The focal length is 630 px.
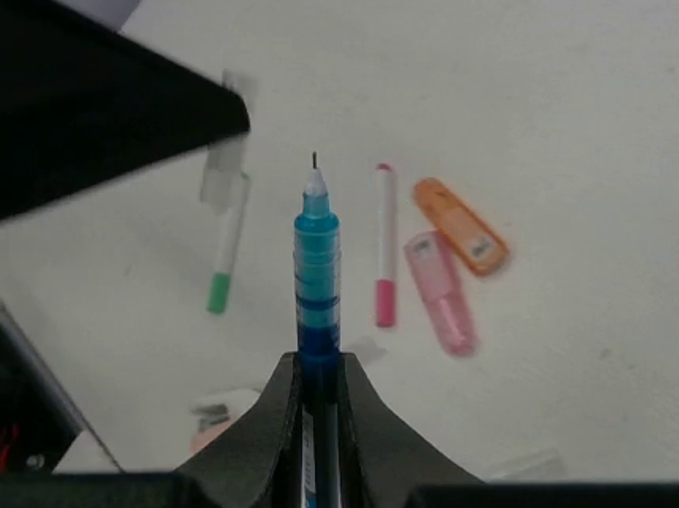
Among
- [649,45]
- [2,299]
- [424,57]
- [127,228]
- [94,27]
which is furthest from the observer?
[2,299]

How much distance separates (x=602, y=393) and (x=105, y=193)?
0.483 m

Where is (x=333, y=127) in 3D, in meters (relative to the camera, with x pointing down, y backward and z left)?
(-0.101, -0.504, 0.005)

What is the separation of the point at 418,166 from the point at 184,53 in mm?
321

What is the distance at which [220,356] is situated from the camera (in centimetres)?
46.8

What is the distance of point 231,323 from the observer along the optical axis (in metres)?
0.476

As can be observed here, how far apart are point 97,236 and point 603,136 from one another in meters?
0.448

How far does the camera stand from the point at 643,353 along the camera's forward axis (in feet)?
1.105

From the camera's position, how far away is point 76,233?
60.9 centimetres

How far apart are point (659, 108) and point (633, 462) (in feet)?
0.699

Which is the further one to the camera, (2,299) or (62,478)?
(2,299)

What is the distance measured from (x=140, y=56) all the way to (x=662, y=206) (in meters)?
0.314

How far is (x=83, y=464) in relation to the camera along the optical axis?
0.482m

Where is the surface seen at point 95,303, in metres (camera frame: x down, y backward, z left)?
(0.044, -0.558, 0.221)

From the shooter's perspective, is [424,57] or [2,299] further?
[2,299]

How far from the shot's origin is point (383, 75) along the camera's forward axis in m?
0.501

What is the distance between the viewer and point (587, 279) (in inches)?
14.40

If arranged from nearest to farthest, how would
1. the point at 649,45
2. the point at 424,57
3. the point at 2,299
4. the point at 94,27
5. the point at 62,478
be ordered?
the point at 62,478, the point at 94,27, the point at 649,45, the point at 424,57, the point at 2,299

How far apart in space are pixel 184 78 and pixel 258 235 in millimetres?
333

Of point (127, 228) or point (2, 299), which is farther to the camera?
point (2, 299)

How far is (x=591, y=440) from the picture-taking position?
0.332m

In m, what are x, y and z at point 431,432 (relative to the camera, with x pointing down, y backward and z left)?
(0.108, -0.373, -0.055)

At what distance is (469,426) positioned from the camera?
0.364 meters
